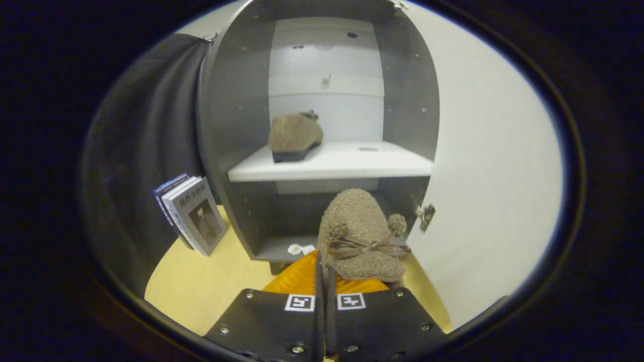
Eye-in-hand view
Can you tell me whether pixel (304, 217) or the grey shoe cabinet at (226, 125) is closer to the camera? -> The grey shoe cabinet at (226, 125) sits closer.
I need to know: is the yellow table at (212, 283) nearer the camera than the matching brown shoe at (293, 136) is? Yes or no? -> no
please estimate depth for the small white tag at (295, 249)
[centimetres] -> 32.1 centimetres from the camera.
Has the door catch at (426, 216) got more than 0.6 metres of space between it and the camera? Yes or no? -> no
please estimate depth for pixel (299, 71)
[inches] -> 13.8 inches or so.
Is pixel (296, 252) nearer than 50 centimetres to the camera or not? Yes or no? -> yes
